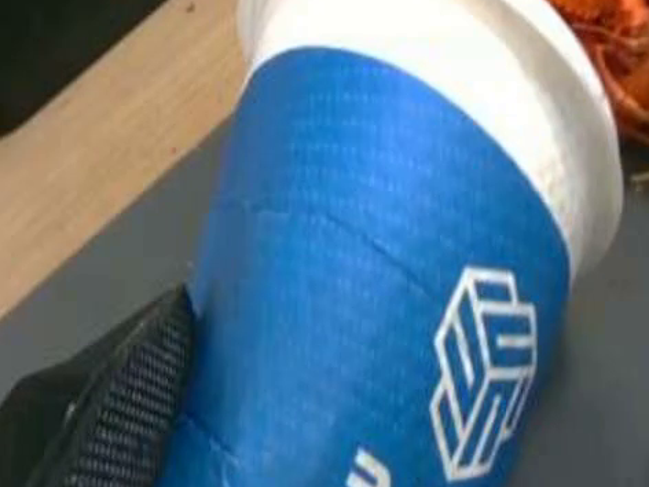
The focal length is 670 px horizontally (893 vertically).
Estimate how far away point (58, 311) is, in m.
0.25
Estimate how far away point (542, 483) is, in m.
0.15
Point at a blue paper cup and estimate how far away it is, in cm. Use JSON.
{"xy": [418, 194], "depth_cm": 10.5}
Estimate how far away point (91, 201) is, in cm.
28.8
